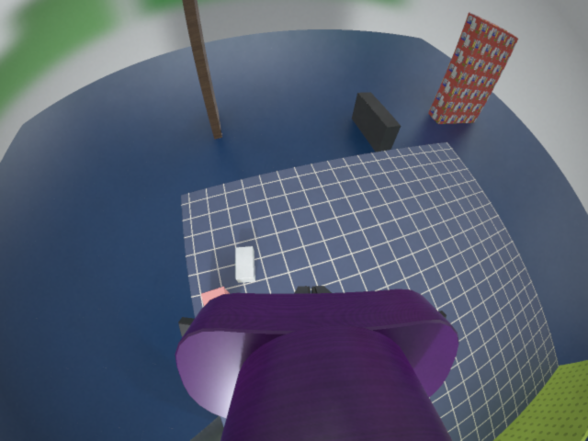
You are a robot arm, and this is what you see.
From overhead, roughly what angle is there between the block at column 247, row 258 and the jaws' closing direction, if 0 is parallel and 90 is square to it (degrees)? 84 degrees
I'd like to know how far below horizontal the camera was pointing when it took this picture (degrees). 60 degrees
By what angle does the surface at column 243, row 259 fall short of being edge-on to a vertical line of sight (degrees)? 90 degrees
